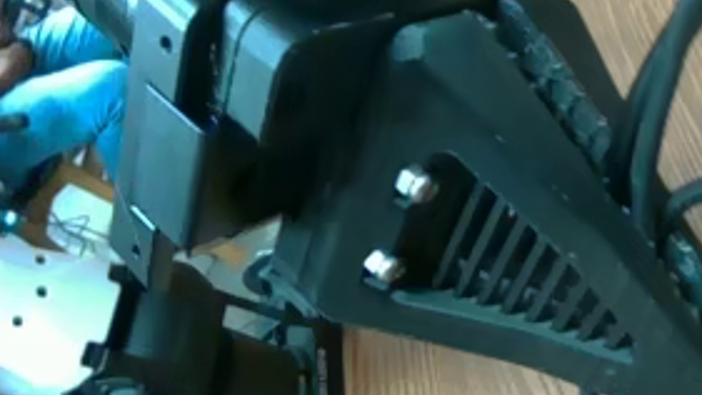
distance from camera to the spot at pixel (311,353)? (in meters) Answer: The camera is 0.552 m from the spot at pixel (311,353).
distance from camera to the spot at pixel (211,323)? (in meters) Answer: The camera is 0.484 m from the spot at pixel (211,323).
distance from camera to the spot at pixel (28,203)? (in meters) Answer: The camera is 1.809 m from the spot at pixel (28,203).
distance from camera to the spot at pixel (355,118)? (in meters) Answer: The camera is 0.140 m from the spot at pixel (355,118).
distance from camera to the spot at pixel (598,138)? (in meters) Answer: The camera is 0.140 m from the spot at pixel (598,138).
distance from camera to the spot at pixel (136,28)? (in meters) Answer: The camera is 0.133 m from the spot at pixel (136,28).
